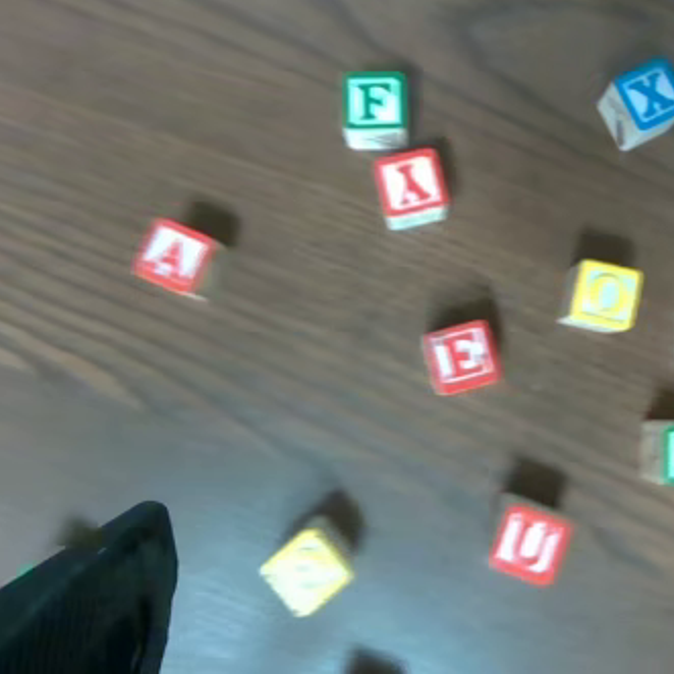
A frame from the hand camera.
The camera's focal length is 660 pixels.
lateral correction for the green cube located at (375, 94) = left
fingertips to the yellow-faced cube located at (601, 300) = 24 centimeters
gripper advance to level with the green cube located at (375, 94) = 27 centimeters
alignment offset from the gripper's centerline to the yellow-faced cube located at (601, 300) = 8 centimeters right / 6 centimeters down
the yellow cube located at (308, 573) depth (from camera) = 31 centimeters
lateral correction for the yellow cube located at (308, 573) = left
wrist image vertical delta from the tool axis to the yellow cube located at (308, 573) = 17 centimeters down
